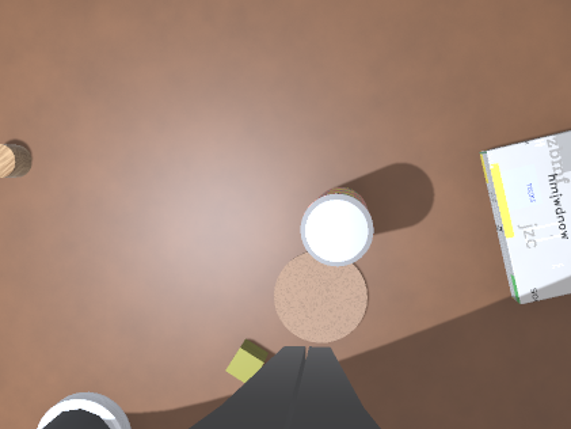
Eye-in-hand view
depth reading for the box at column 554, row 215: 46 centimetres
camera depth of the can at column 337, row 227: 38 centimetres
est. distance the can at column 337, row 227 to the surface at column 106, row 269: 28 centimetres
point-to-point distance the cylinder at column 7, row 160–the block at column 247, row 361: 29 centimetres
Euclidean the box at column 554, row 215–the surface at column 521, row 140: 8 centimetres
the block at column 247, row 361 camera depth: 51 centimetres
